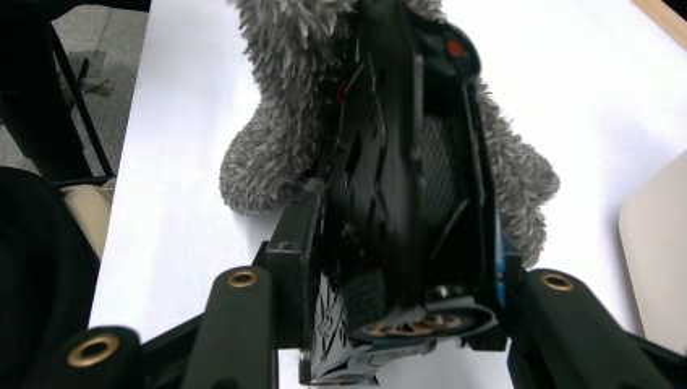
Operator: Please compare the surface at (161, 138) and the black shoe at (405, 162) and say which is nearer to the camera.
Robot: The black shoe at (405, 162) is closer to the camera.
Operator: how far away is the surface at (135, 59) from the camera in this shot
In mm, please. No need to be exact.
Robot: The camera is 1236mm from the surface at (135, 59).
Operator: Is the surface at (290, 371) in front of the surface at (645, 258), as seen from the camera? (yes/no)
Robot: yes
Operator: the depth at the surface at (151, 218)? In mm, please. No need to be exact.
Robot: It's about 201mm away.
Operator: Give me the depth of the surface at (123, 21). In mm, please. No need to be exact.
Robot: Around 1347mm.
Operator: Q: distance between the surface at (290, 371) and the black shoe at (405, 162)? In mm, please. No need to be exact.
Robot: That's roughly 141mm.
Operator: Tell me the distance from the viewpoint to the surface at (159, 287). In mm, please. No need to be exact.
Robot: Estimated at 180mm.
